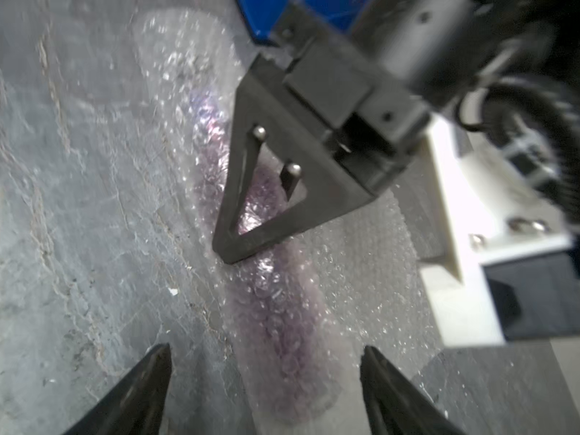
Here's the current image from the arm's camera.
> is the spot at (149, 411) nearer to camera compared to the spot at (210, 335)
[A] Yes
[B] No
A
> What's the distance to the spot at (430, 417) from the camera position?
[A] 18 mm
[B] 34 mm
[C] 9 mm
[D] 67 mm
D
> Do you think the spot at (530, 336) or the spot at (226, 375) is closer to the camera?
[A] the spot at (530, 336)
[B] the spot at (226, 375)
A
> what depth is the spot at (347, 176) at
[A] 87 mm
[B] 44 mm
A
